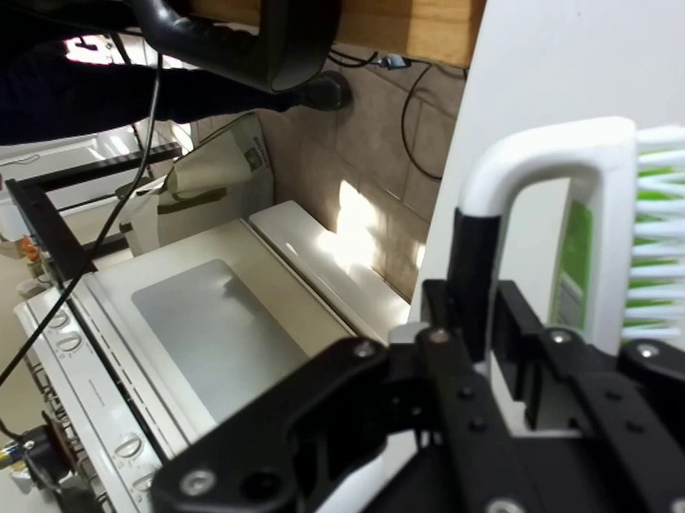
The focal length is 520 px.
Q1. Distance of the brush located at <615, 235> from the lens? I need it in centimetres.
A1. About 13.7 centimetres.

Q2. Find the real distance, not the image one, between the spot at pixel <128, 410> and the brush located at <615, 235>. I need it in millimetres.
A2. About 1304 millimetres.

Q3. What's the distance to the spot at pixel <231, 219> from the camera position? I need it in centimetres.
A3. About 198.7 centimetres.

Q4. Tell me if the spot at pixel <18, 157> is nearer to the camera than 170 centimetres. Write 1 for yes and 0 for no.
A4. 0

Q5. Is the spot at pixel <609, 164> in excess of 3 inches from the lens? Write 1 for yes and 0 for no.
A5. 1

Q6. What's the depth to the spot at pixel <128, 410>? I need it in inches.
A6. About 49.3 inches.

